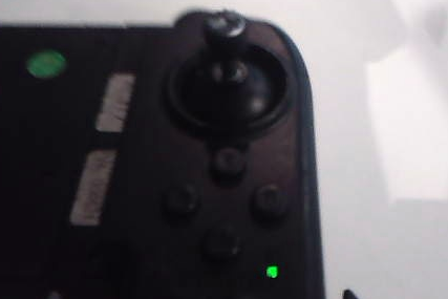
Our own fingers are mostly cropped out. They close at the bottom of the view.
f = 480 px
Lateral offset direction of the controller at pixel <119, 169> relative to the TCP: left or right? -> left
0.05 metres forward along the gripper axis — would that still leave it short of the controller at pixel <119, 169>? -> nope
